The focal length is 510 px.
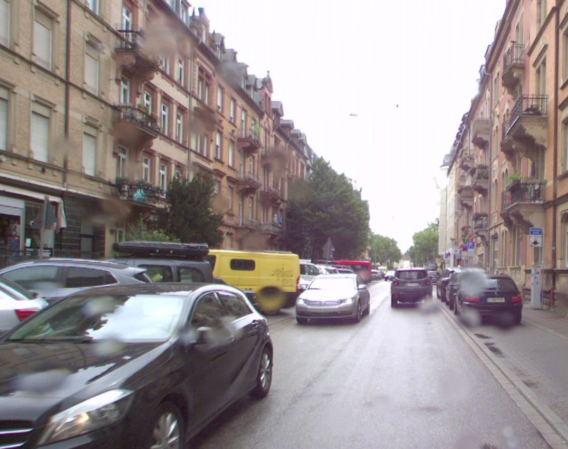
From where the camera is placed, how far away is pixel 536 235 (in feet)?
60.4

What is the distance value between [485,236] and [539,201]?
16311mm

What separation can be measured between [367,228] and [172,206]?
110ft

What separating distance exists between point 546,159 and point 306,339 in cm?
1380

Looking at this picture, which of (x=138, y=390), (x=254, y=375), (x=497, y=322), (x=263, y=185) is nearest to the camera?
(x=138, y=390)

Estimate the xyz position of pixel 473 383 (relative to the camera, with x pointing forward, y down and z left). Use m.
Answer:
(6.31, 2.09, -2.50)

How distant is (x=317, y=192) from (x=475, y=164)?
71.2 feet

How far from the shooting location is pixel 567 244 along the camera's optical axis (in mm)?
17146

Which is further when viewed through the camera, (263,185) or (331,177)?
(331,177)

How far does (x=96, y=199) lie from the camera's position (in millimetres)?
26055

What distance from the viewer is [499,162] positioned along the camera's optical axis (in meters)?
30.7

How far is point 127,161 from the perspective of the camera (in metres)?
29.2

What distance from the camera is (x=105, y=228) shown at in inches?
1059

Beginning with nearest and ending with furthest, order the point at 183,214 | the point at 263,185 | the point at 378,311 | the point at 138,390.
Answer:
the point at 138,390 → the point at 378,311 → the point at 183,214 → the point at 263,185

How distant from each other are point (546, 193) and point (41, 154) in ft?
66.2

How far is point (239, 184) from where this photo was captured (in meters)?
44.7

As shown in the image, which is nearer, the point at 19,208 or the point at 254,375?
the point at 254,375

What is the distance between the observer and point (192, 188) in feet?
95.0

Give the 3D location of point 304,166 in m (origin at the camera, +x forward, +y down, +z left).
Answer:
(70.24, -7.48, -3.20)

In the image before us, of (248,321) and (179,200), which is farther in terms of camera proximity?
(179,200)

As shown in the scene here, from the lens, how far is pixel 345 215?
54.9 metres

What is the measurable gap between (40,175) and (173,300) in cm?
1969

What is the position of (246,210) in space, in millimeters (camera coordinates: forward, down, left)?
(47267, -1079, 2812)
